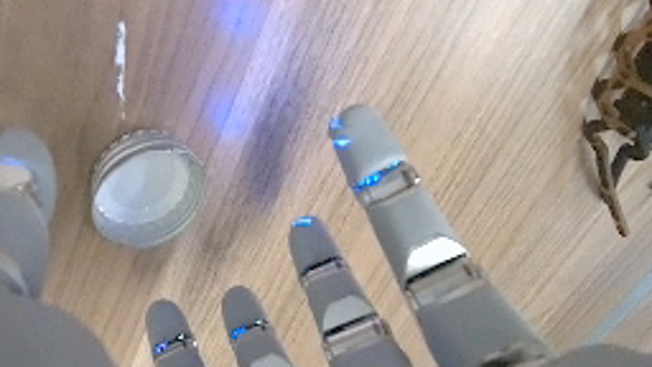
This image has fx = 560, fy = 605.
Does the camera see the bottle cap near [143, 189] at a greater distance than point [625, 93]?
Answer:
no
Estimate the distance that separates the bottle cap near [143, 189] and point [452, 100].
Answer:
13.3 centimetres
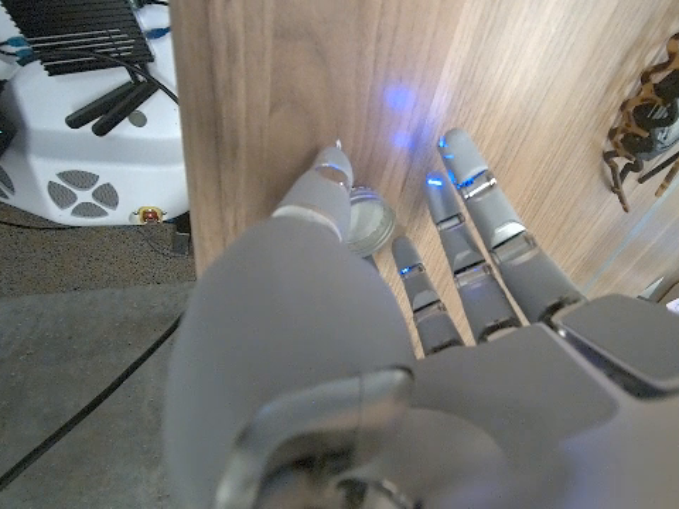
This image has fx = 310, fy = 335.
Does the camera see point [442, 91] at a greater distance than point [78, 386]?
Answer:
no
Estimate the distance that separates the table near [272, 99] and point [442, 91].
Answer:
8.2 centimetres
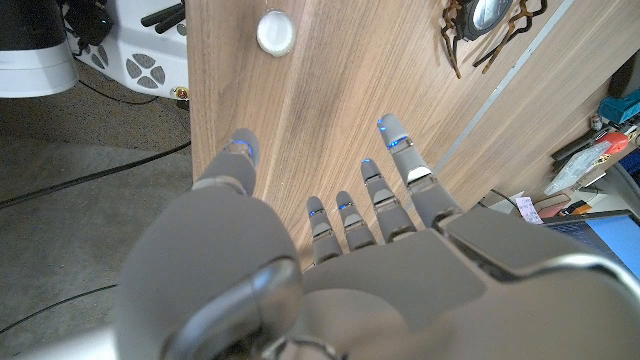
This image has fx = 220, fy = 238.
Does the camera see the dark brown claw-shaped hair clip near [487, 27] at a greater distance than the cap near [276, 31]?
Answer:
yes
Estimate the distance that separates the cap near [276, 31] and the dark brown claw-shaped hair clip near [487, 27].
Answer:
26.5 centimetres
